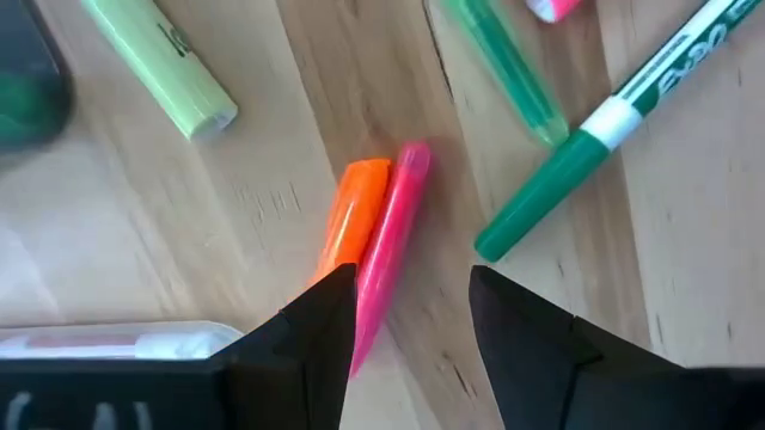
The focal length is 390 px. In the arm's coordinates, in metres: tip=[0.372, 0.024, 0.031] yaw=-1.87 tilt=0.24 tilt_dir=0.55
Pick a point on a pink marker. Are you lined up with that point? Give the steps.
Pink marker: pixel (385, 253)
Going straight down, the gripper lands at: (428, 261)
Gap right in the picture ≈ -0.012 m
Gap up in the picture ≈ 0.006 m
Picture right, in the arm's axes = (cos(yaw), sin(yaw)) = (cos(-1.87), sin(-1.87)) = (-0.295, -0.956)
Picture up, in the arm's axes = (-sin(yaw), cos(yaw)) = (0.956, -0.295)
Move = gap right · picture right + gap up · picture up = -0.012 · (-0.295, -0.956) + 0.006 · (0.956, -0.295) = (0.009, 0.010) m
Target = tip + move = (0.372, 0.024) + (0.009, 0.010) = (0.381, 0.034) m
Distance to move = √(0.009² + 0.010²) = 0.013 m
Lined up (within 0.02 m)? 0.013 < 0.02, so yes
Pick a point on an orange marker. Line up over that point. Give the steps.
Orange marker: pixel (350, 223)
Going straight down, the gripper lands at: (428, 261)
Gap right in the picture ≈ -0.022 m
Gap up in the picture ≈ 0.015 m
Picture right, in the arm's axes = (cos(yaw), sin(yaw)) = (cos(-1.87), sin(-1.87)) = (-0.295, -0.956)
Picture up, in the arm's axes = (-sin(yaw), cos(yaw)) = (0.956, -0.295)
Move = gap right · picture right + gap up · picture up = -0.022 · (-0.295, -0.956) + 0.015 · (0.956, -0.295) = (0.021, 0.017) m
Target = tip + move = (0.372, 0.024) + (0.021, 0.017) = (0.393, 0.041) m
Distance to move = √(0.021² + 0.017²) = 0.027 m
Lined up to begin with (within 0.02 m)? 0.027 ≥ 0.02, so no
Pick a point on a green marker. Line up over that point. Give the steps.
Green marker: pixel (587, 155)
Going straight down, the gripper lands at: (428, 261)
Gap right in the picture ≈ 0.044 m
Gap up in the picture ≈ 0.036 m
Picture right, in the arm's axes = (cos(yaw), sin(yaw)) = (cos(-1.87), sin(-1.87)) = (-0.295, -0.956)
Picture up, in the arm's axes = (-sin(yaw), cos(yaw)) = (0.956, -0.295)
Move = gap right · picture right + gap up · picture up = 0.044 · (-0.295, -0.956) + 0.036 · (0.956, -0.295) = (0.021, -0.053) m
Target = tip + move = (0.372, 0.024) + (0.021, -0.053) = (0.393, -0.029) m
Distance to move = √(0.021² + (-0.053)²) = 0.057 m
Lined up to begin with (within 0.02 m)? 0.057 ≥ 0.02, so no
